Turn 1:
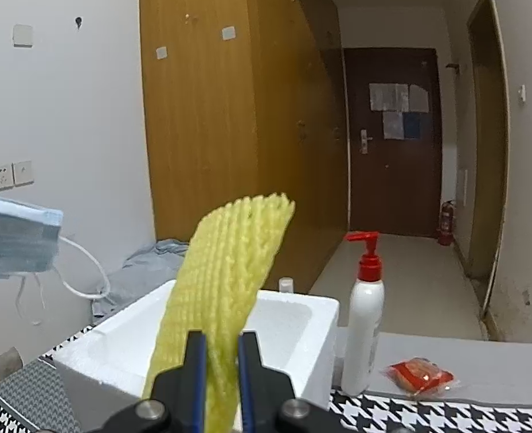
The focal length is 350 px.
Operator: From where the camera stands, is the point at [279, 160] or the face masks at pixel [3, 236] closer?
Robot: The face masks at pixel [3, 236]
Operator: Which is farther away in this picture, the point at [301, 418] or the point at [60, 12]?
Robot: The point at [60, 12]
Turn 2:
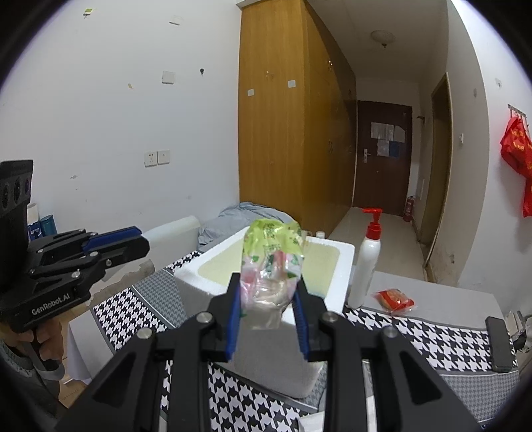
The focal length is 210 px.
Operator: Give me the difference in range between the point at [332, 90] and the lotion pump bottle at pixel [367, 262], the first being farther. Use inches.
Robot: Around 52.4 inches
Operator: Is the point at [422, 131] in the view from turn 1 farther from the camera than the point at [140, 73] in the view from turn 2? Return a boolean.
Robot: True
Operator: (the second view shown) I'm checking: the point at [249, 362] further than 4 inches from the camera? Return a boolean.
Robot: True
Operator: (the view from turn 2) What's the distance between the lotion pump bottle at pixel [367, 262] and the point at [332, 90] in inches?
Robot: Around 79.5 inches
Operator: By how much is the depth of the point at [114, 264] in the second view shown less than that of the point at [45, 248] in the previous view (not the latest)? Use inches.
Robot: 2.3 inches
